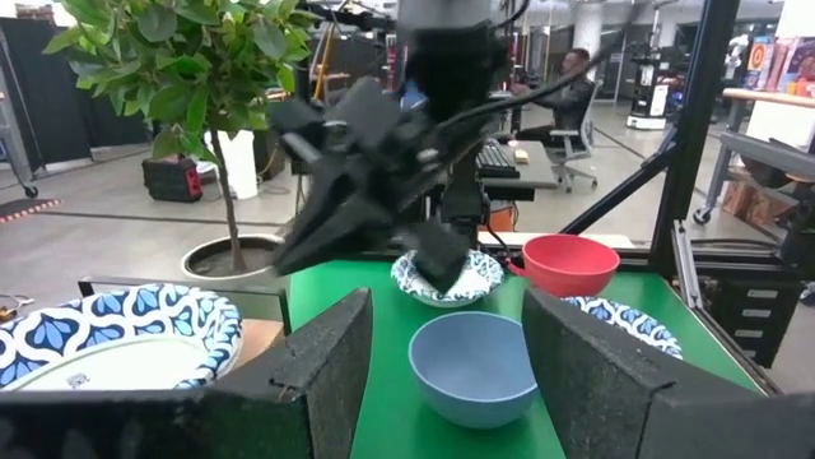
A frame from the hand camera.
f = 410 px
How far left/right must the TCP travel to sit in line with the patterned bowl near 148,337 in millimetres?
Answer:
Left: 214 mm.
Determine the lateral and vertical displacement of the end effector required to align it with the grey-blue bowl near 467,346 in the gripper frame. Measure in millimetres.
Answer:
Right: 61 mm, then down: 257 mm.
would 230 mm of forward travel leave the gripper short of the grey-blue bowl near 467,346
Answer yes or no.
Answer:
Yes.
Report the distance the patterned bowl near 148,337 lies ahead of the fingertips along the gripper's heading. Measure in millimetres.
Answer:
173 mm.
